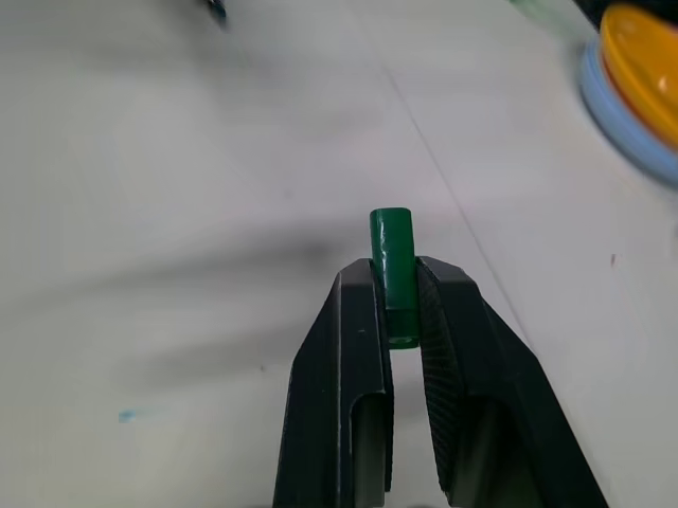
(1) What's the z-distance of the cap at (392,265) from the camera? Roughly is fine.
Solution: About 97 mm.
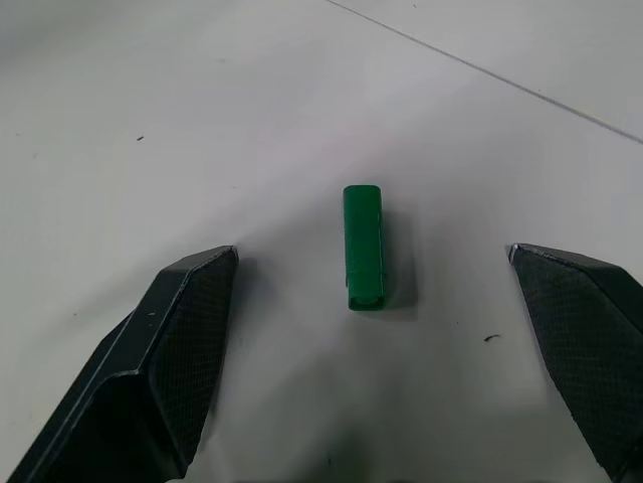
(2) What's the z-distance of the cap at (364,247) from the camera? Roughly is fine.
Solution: About 97 mm.
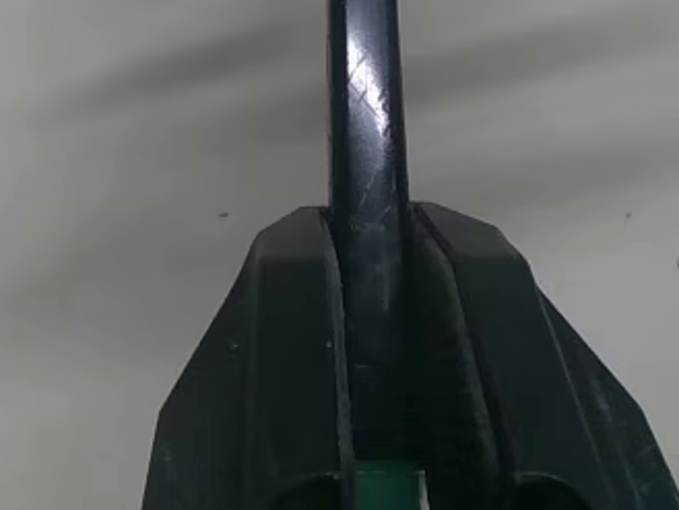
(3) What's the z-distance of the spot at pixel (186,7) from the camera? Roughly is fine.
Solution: About 240 mm.
